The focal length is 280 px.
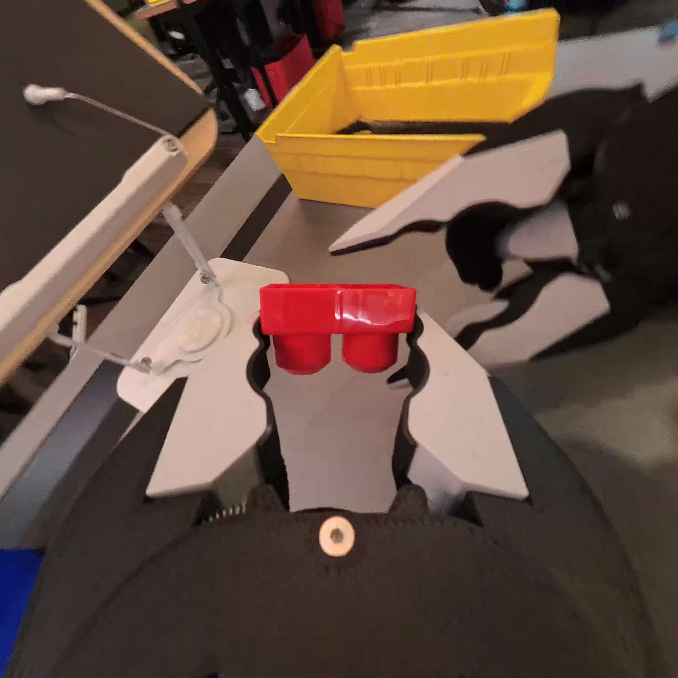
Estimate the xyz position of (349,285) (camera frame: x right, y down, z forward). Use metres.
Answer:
(0.004, -0.023, 0.124)

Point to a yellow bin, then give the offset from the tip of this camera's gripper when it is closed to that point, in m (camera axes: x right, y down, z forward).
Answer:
(367, 172), offset (0.033, -0.178, 0.179)

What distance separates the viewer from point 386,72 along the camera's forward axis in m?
0.408

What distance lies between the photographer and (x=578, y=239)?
0.131m

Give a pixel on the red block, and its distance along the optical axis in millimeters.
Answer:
[337, 322], 117 millimeters

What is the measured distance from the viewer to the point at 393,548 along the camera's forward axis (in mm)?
48

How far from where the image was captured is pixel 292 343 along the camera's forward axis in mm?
121

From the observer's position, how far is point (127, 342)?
0.403m

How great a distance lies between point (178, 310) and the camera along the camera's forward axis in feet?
1.295

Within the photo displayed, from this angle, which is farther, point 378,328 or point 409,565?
point 378,328

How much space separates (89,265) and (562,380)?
37.6 centimetres

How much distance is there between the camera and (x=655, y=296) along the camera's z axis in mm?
123

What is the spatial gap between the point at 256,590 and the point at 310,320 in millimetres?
86

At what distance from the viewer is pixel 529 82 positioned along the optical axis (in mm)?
343

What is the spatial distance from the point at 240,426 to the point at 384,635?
0.165 ft

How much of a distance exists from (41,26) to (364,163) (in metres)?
0.276

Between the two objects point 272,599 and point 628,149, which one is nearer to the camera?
point 272,599

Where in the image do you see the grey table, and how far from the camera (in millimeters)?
(339, 438), 261 millimeters

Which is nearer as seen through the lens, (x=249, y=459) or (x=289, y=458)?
(x=249, y=459)

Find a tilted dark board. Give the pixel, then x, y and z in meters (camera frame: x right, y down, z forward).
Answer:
(73, 121), at (-0.199, -0.163, 0.213)

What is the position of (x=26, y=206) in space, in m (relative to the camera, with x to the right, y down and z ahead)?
(-0.216, -0.092, 0.197)
